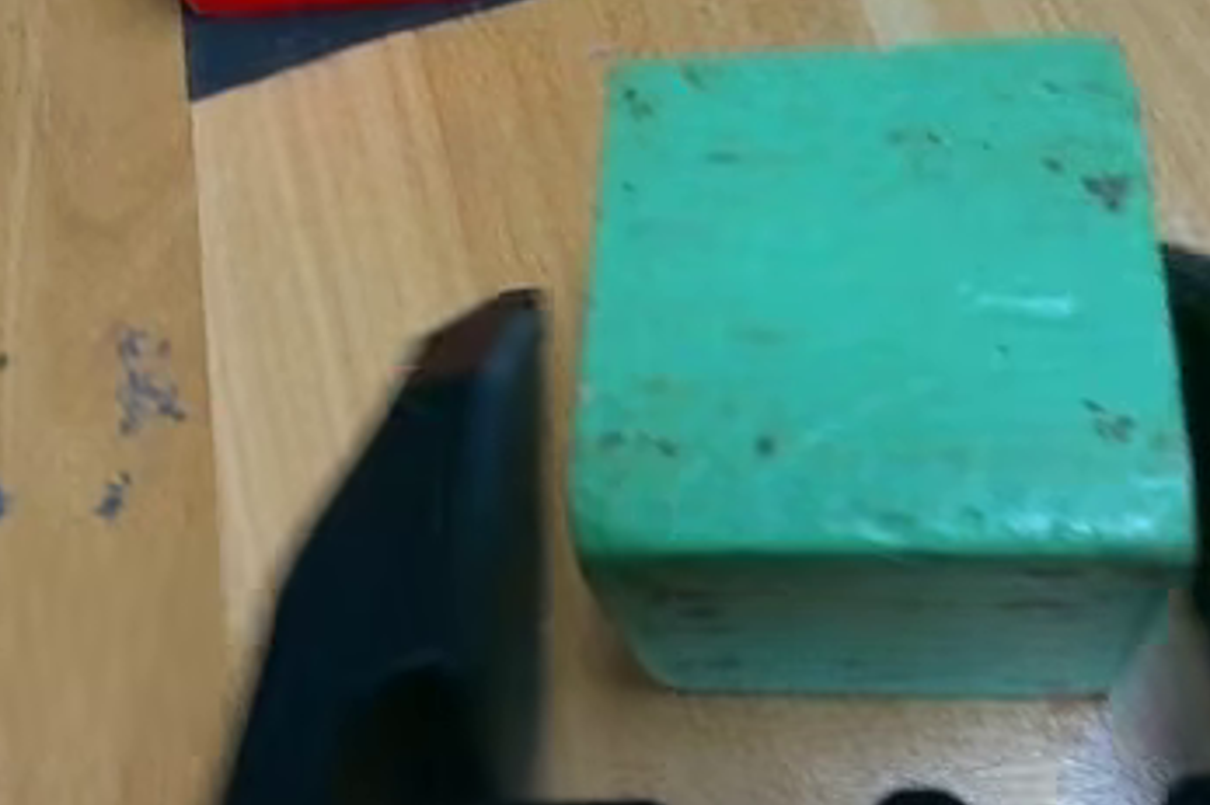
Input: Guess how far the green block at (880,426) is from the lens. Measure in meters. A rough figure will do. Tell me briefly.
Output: Seen from the camera, the green block at (880,426) lies at a depth of 0.09 meters.
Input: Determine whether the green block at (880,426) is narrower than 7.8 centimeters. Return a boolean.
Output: True
